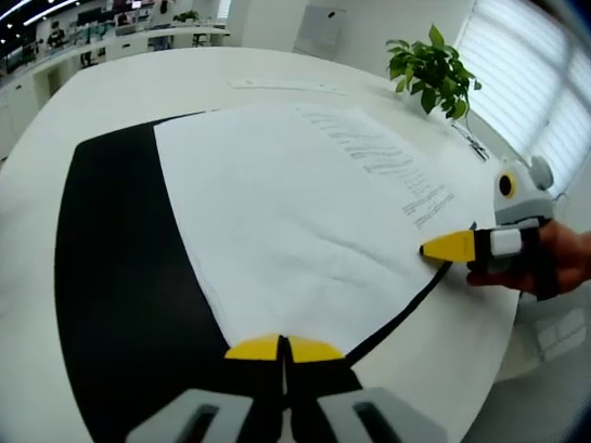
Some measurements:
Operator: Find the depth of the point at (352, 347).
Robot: 123 millimeters
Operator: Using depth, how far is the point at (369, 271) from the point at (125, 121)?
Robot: 335 millimeters
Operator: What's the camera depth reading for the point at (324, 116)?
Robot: 332 millimeters
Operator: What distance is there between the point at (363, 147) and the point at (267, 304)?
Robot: 249 millimeters
